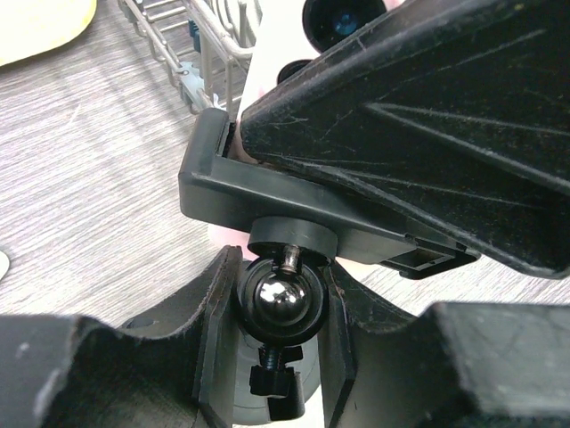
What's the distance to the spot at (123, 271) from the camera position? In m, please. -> 0.259 m
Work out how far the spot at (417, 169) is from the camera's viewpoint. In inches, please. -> 3.0 in
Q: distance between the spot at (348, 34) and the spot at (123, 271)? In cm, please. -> 24.0 cm
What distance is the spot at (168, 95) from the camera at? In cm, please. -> 31.5 cm
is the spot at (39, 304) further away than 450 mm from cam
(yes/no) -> no
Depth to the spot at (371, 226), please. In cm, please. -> 10.0 cm
